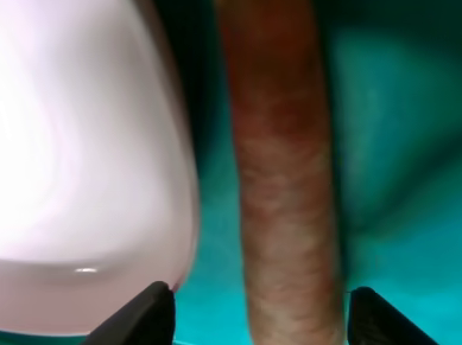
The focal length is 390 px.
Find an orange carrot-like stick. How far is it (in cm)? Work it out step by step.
Location: (279, 189)
Endpoints: (237, 168), (333, 157)
Size in the image = √((333 − 237)² + (168 − 157)²) = 97 px
True size ≈ 1.8 cm
Depth = focal length × true size / size in the image = 390 × 1.8 / 97 = 7.2 cm
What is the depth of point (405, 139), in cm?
8.2
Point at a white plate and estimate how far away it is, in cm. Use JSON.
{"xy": [23, 129], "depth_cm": 10.1}
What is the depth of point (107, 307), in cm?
13.0
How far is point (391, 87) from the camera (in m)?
0.08
